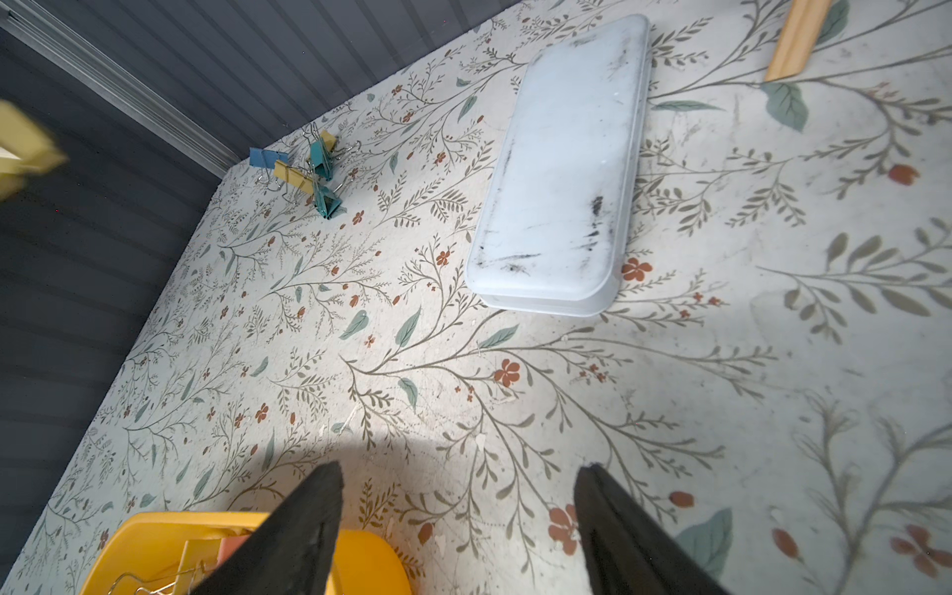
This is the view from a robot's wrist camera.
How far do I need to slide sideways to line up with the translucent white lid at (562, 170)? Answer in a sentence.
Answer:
The lateral move that lines the hand up with the translucent white lid at (562, 170) is 5.8 centimetres right.
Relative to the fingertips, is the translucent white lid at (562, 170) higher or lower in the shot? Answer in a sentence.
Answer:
The translucent white lid at (562, 170) is higher in the shot.
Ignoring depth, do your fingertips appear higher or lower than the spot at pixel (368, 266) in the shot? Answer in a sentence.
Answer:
The fingertips are lower in the shot.
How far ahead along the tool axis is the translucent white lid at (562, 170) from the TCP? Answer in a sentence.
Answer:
The forward distance from the fingertips along the approach axis to the translucent white lid at (562, 170) is 14.7 centimetres.
